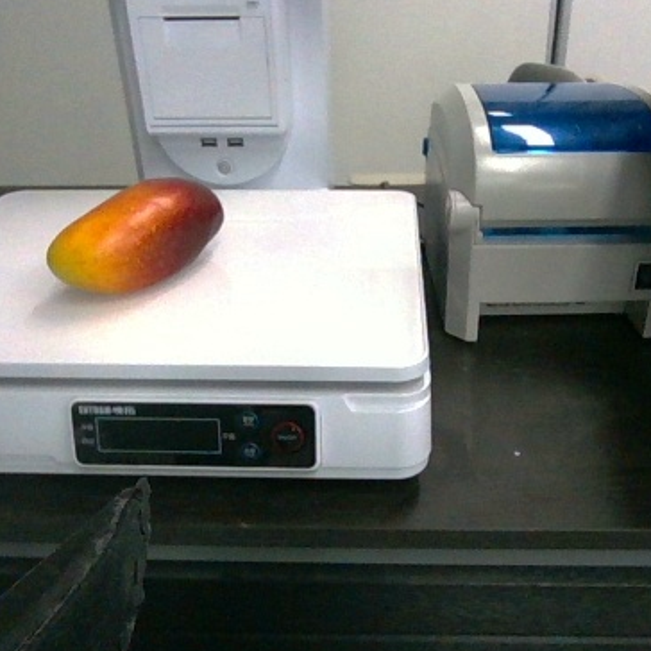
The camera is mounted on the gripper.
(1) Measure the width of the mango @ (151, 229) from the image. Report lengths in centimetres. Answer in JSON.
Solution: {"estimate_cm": 5.7}
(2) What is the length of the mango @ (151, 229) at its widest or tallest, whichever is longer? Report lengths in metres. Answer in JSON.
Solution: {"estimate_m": 0.112}
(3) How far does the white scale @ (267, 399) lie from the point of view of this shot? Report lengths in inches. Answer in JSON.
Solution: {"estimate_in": 15.0}
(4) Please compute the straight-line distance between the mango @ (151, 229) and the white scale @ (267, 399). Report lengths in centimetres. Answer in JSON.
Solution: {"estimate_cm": 13.2}
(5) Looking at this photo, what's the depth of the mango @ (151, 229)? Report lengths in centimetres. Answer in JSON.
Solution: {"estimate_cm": 42.9}
